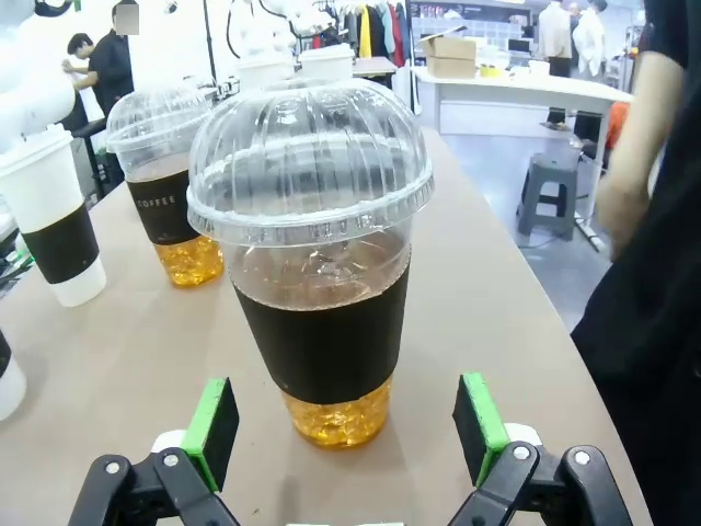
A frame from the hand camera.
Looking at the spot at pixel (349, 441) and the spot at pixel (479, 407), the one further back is the spot at pixel (349, 441).
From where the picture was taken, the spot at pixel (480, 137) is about 3.97 meters away.
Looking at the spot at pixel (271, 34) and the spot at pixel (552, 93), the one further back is the spot at pixel (271, 34).
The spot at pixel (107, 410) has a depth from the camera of 0.23 meters.
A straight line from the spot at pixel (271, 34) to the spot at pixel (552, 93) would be 1.91 meters long.
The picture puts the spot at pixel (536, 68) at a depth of 1.64 meters.
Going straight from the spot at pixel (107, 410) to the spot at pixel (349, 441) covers 0.17 meters.
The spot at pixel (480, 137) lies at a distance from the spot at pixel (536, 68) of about 2.41 meters.
